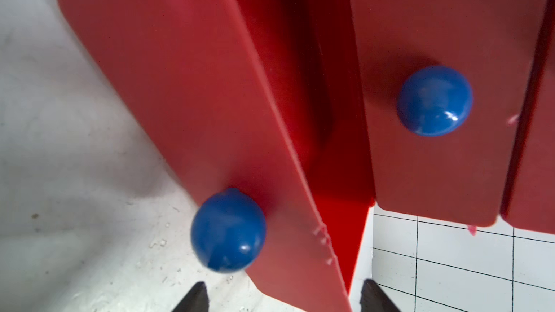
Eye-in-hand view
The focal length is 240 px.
Q1. I'm curious how wide the bottom knob is. (in m)
A1. 0.029

Q2. Give the depth of the bottom knob relative to the camera. (in m)
A2. 0.090

